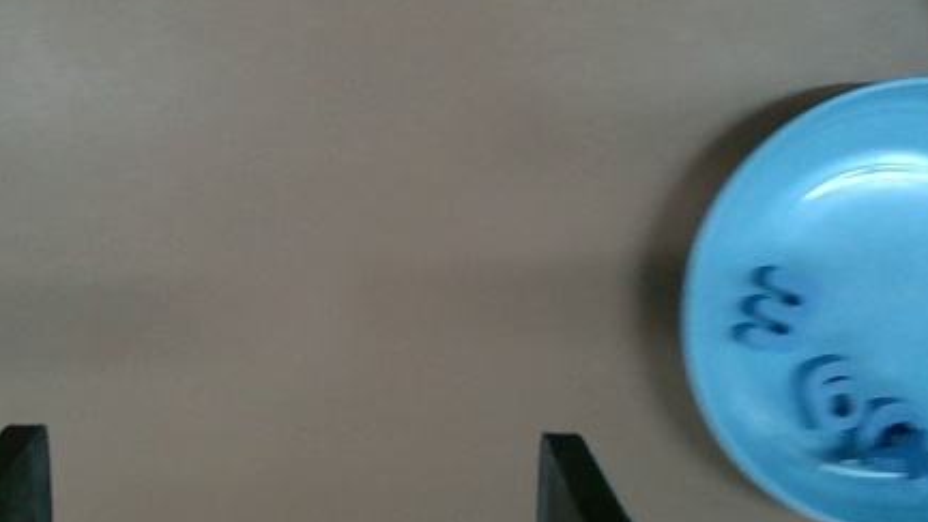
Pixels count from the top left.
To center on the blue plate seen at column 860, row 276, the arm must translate right.
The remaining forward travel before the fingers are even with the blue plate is 8in.
